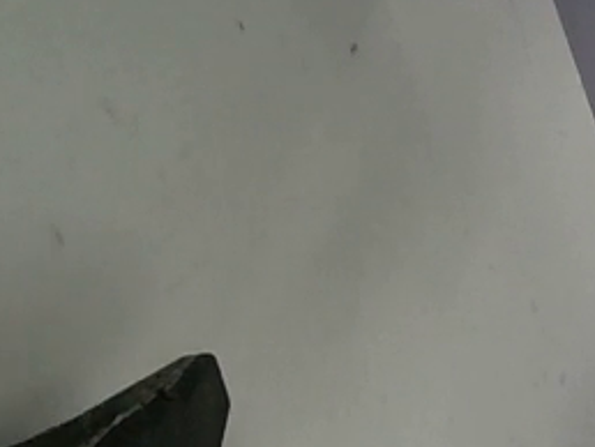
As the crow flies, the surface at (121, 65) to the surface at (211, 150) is 2.9 centimeters.
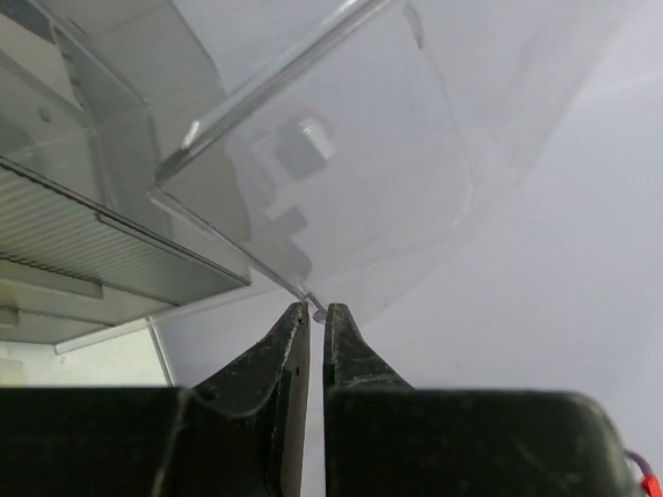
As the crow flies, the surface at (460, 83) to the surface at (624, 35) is 34.5 centimeters.
